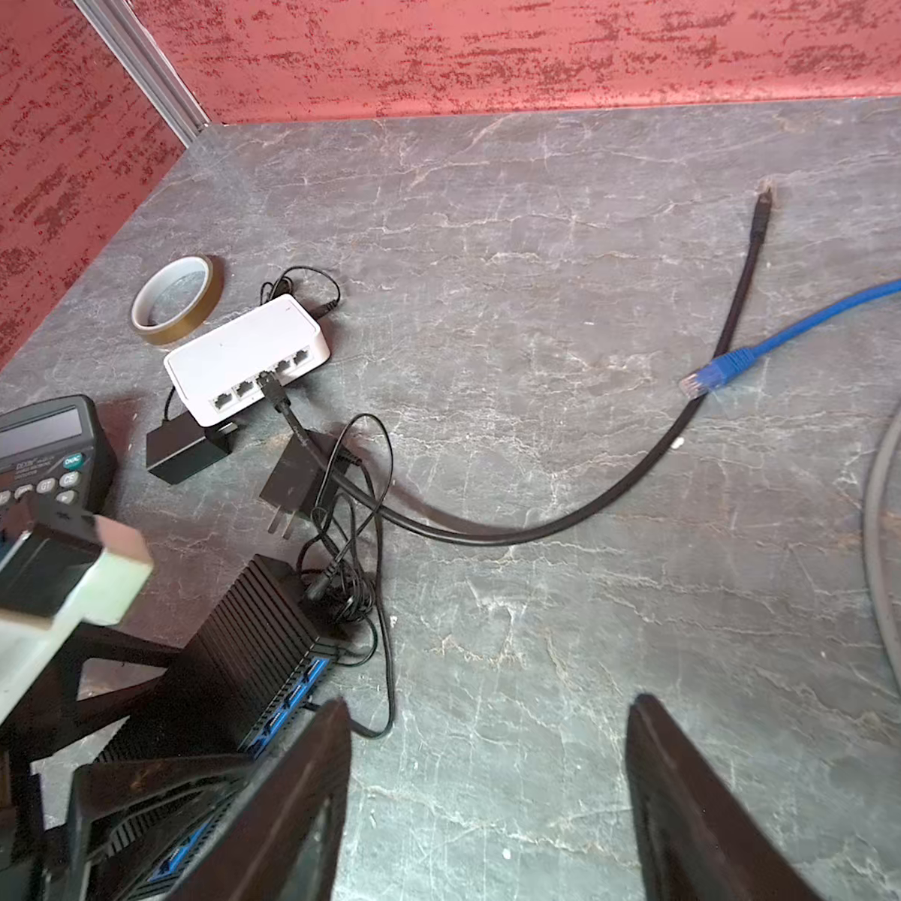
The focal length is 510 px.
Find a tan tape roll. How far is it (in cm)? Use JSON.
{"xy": [186, 320], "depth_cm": 45.5}
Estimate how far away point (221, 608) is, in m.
0.278
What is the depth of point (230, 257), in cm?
50.3
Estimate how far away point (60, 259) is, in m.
0.610
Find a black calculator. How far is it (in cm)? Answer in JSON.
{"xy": [41, 448], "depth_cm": 39.6}
